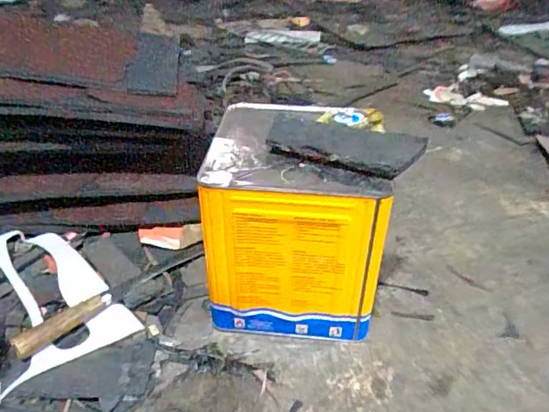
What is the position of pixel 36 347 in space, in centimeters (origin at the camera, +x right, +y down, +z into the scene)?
(-33.1, 19.7, 65.4)

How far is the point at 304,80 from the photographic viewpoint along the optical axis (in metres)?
1.49

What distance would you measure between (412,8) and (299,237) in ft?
4.90

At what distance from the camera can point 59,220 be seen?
846mm

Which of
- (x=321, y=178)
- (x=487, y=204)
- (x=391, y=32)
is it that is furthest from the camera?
(x=391, y=32)

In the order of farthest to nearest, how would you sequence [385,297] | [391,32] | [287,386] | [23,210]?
[391,32], [23,210], [385,297], [287,386]

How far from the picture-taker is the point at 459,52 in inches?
64.32

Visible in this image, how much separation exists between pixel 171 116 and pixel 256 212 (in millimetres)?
350

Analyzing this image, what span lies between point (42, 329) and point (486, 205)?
81.1 centimetres

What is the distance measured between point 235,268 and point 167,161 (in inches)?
12.62

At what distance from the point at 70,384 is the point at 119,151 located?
39.5 centimetres

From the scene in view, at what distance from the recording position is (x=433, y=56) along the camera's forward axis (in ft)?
4.94

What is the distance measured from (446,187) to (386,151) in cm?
45.6

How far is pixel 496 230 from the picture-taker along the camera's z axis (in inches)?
34.13

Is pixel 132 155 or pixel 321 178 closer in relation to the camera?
pixel 321 178

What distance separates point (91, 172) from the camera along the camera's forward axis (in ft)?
2.78

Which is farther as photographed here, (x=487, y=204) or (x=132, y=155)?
(x=487, y=204)

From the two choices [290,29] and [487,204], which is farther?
[290,29]

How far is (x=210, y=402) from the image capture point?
2.001ft

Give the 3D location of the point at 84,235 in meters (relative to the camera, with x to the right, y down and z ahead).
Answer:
(-0.339, 0.053, 0.840)

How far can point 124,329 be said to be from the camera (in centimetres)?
69.2

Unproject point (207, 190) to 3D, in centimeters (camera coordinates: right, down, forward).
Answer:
(-7.9, -1.9, 54.9)

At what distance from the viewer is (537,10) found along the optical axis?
202.4 centimetres
